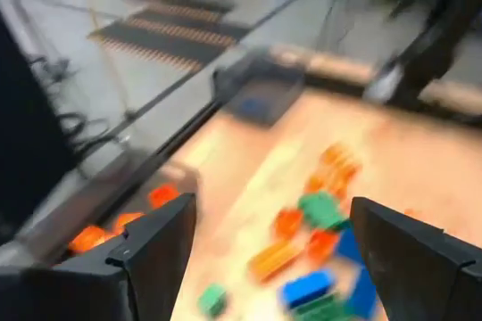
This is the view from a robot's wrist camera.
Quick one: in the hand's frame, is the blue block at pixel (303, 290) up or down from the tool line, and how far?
20.4 centimetres down
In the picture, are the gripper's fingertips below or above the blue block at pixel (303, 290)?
above
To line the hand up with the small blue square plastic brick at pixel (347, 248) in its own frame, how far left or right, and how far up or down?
12.2 centimetres to the right; 18.7 centimetres down
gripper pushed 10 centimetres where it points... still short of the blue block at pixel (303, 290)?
yes
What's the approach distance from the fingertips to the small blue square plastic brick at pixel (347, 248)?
about 23.2 centimetres
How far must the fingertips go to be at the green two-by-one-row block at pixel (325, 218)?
about 32.3 centimetres
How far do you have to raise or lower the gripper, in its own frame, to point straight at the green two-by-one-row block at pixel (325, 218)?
15.8 centimetres down
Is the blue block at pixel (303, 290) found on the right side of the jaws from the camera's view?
yes
